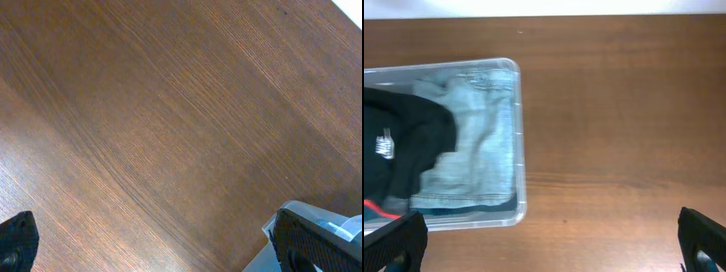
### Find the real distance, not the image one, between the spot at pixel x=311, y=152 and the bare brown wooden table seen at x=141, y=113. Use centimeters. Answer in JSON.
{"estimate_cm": 26.3}

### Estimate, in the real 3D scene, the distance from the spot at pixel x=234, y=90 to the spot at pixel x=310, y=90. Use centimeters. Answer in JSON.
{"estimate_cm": 11.5}

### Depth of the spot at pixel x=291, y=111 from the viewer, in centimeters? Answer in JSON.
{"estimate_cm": 38.4}

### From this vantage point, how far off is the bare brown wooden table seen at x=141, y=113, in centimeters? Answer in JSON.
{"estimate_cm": 36.3}

